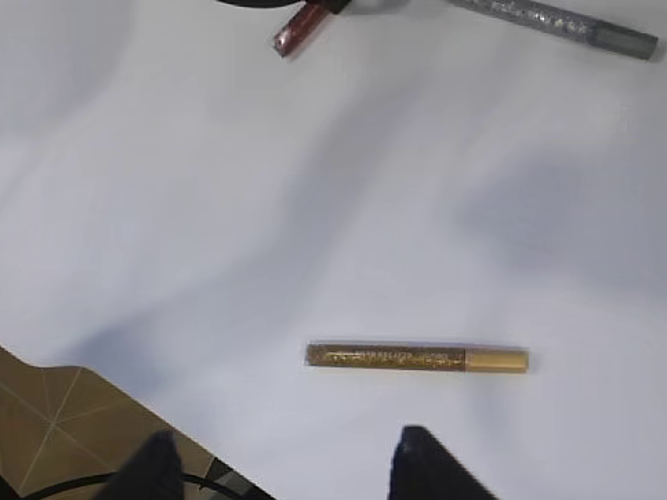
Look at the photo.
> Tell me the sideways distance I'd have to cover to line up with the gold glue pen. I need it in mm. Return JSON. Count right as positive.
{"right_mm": 84}
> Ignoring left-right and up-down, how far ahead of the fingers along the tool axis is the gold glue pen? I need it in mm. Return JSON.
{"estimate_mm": 245}
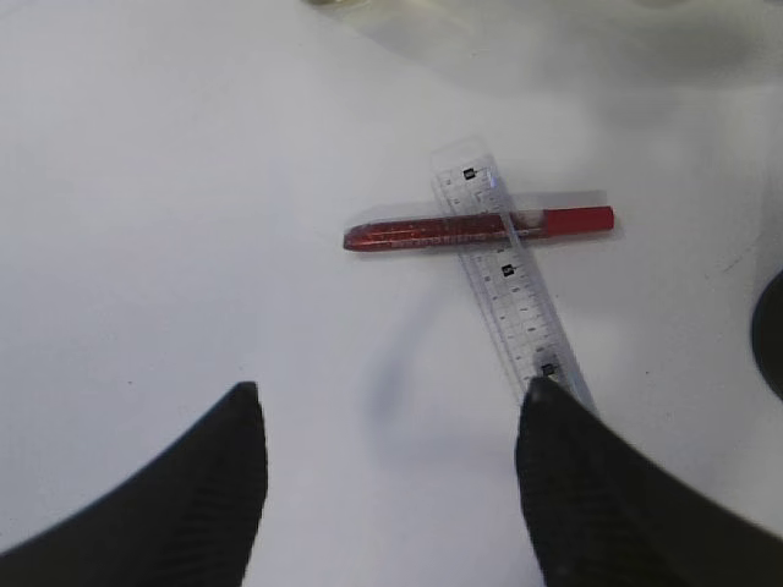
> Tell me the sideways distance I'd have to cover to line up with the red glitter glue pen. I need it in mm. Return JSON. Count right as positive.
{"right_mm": 47}
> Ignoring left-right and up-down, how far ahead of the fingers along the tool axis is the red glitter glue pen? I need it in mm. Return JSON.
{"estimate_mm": 170}
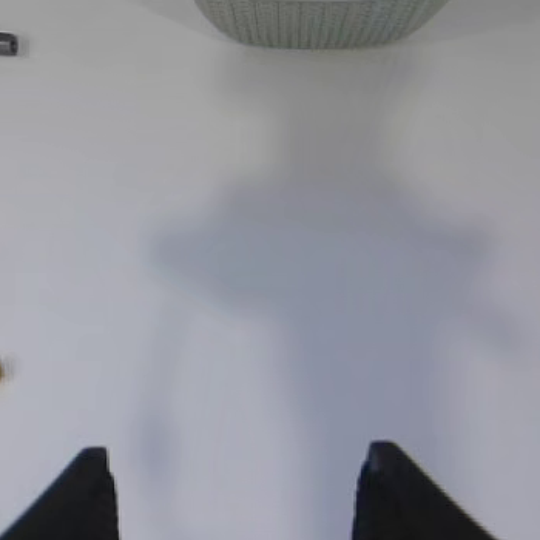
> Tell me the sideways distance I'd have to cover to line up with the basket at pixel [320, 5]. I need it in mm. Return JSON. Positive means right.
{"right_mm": 47}
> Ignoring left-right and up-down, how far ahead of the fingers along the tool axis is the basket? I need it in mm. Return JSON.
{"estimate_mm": 278}
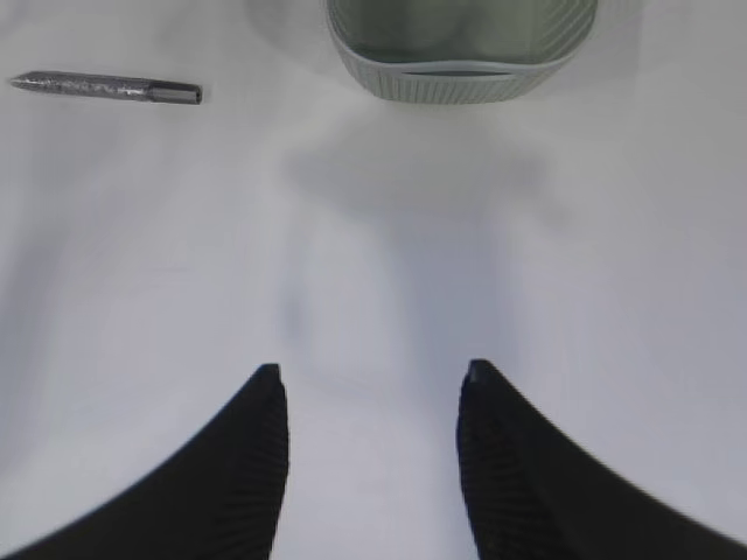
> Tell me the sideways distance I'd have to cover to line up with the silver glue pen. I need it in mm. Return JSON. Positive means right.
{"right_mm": -175}
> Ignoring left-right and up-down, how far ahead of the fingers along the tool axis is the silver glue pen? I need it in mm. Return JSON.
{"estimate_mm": 313}
